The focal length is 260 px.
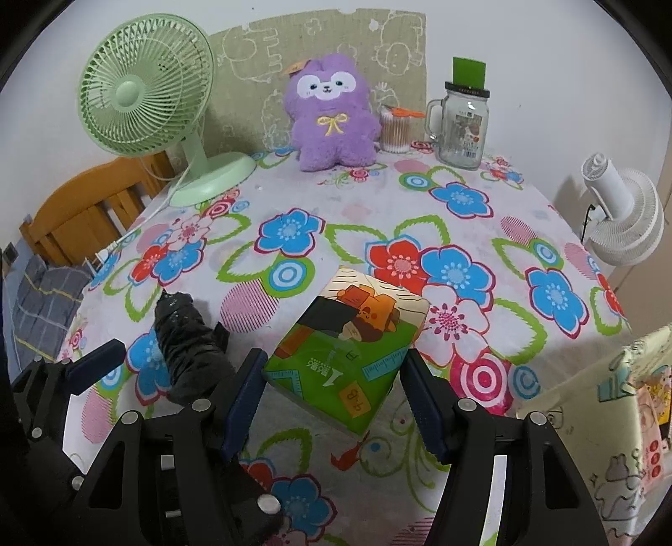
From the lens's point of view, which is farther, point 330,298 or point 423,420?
point 330,298

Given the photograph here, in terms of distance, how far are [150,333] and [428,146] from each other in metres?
0.518

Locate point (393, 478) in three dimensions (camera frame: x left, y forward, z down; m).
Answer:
(-0.035, 0.118, 0.111)

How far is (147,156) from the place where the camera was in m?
0.390

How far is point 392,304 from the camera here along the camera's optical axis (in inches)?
4.73

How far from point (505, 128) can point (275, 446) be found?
654 mm

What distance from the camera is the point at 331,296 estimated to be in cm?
12.6

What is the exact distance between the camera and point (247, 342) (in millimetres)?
188

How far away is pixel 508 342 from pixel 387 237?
5.85 inches

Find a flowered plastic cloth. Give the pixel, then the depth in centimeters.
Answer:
(462, 202), 28.2 centimeters

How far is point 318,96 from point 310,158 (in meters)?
0.099

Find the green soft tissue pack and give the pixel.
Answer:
[349, 349]

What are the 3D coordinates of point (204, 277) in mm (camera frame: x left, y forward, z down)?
(131, 239, -11)

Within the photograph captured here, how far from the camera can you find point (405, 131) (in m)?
0.364

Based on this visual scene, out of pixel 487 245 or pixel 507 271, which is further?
pixel 487 245

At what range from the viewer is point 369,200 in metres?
0.296

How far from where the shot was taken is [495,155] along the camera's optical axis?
1.295 feet

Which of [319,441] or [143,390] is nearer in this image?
[319,441]

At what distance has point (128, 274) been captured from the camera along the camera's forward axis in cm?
26.1
